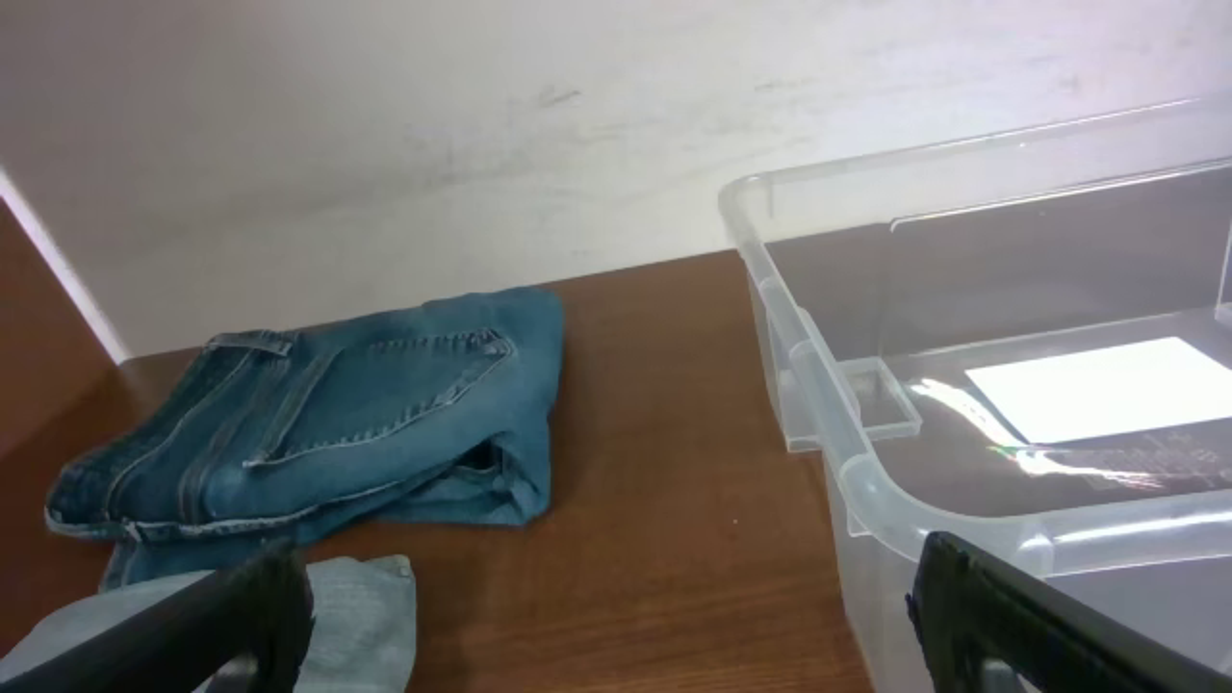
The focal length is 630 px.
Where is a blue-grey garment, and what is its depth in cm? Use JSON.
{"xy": [370, 416], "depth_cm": 40.6}
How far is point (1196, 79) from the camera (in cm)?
55.3
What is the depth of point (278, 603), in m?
0.086
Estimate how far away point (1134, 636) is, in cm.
6.3
